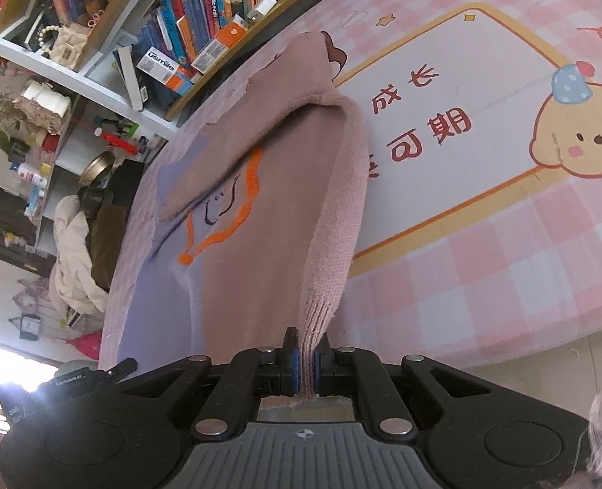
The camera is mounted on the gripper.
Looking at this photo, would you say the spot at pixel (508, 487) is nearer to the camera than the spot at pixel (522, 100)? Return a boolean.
True

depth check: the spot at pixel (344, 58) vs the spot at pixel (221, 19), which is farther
The more distant is the spot at pixel (221, 19).

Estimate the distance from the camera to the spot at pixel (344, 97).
Maybe 0.247 m.

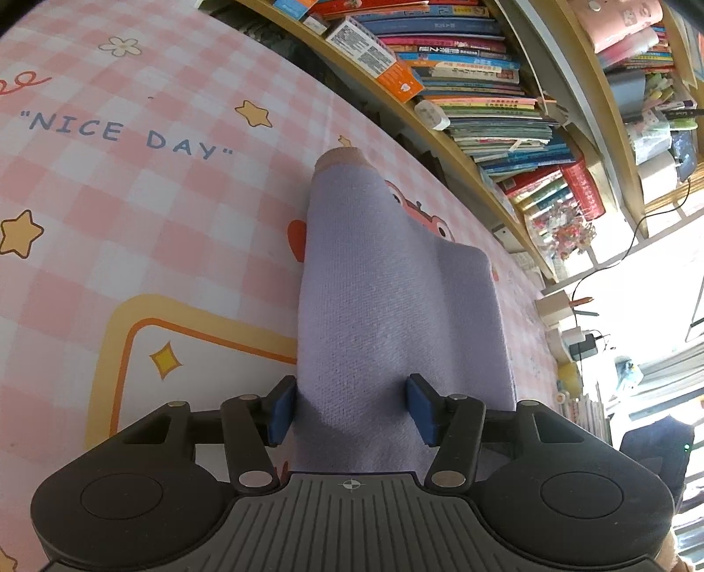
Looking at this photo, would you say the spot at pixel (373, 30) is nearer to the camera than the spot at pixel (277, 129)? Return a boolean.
False

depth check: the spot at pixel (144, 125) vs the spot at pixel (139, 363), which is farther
The more distant is the spot at pixel (144, 125).

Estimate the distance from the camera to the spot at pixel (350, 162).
Maybe 0.187 m.

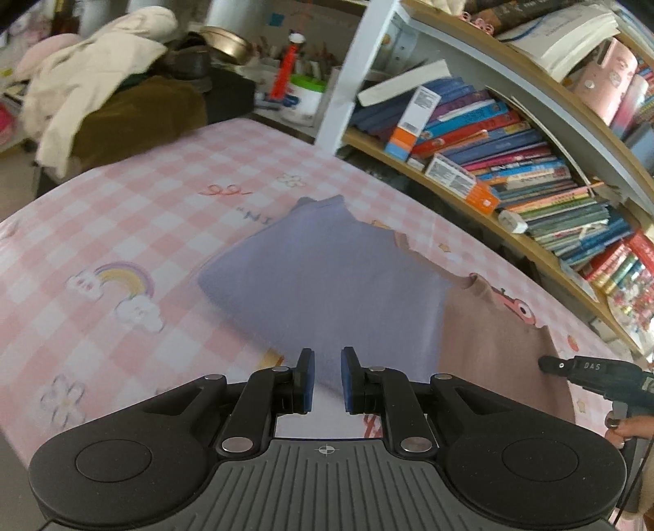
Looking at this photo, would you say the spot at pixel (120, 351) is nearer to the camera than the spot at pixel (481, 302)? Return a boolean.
True

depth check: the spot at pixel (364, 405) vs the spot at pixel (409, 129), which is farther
The more distant is the spot at pixel (409, 129).

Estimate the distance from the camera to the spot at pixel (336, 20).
Maybe 0.573 m.

